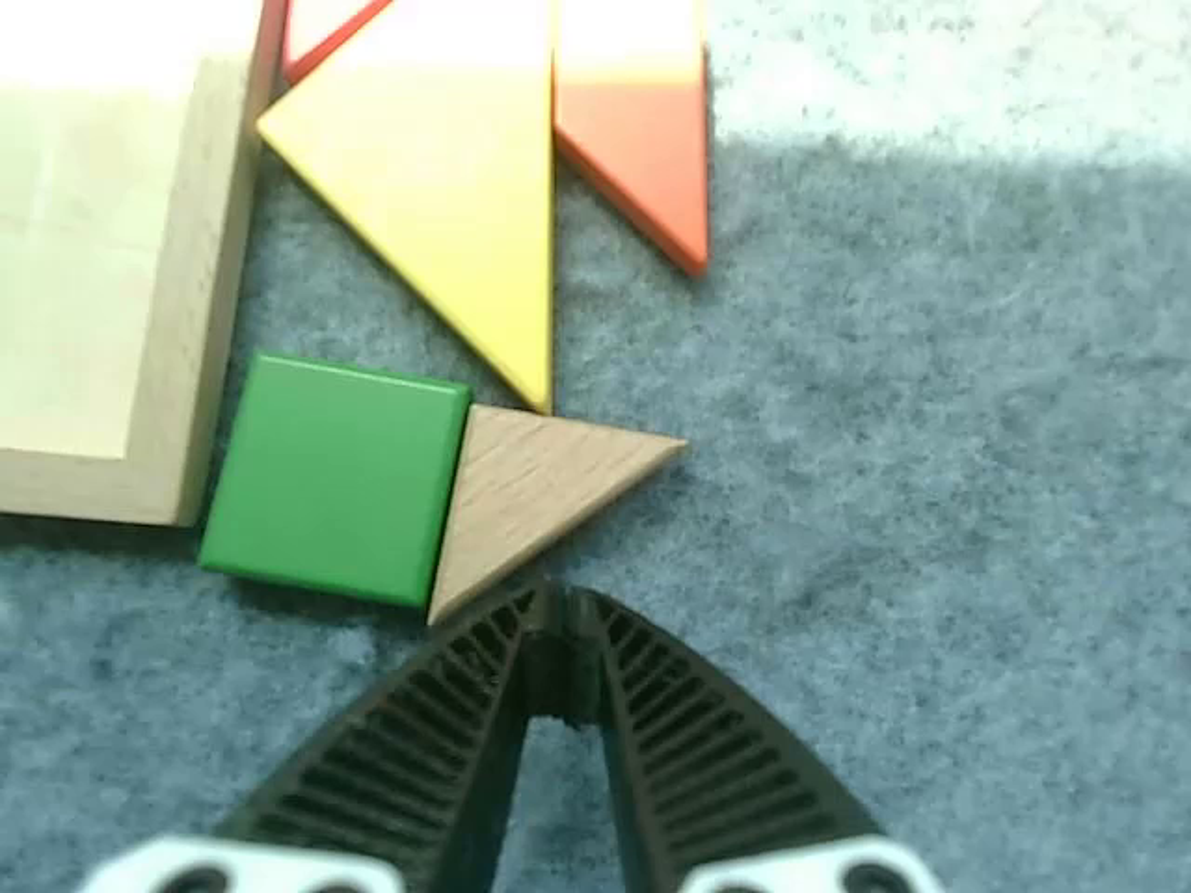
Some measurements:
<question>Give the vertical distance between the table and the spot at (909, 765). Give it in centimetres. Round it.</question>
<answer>0</answer>
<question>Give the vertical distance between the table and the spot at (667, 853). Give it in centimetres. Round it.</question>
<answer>5</answer>
